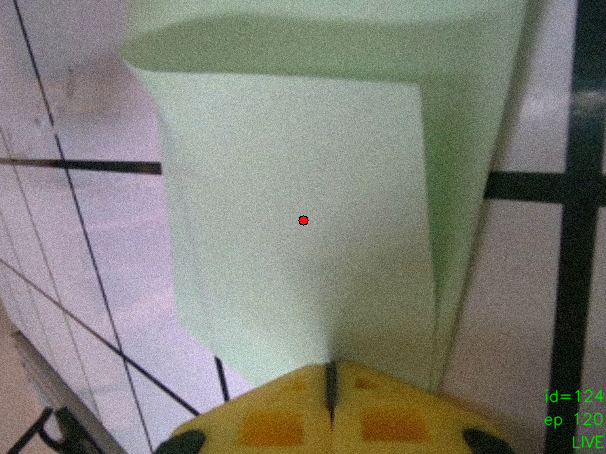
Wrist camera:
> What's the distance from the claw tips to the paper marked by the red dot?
0.039 m.
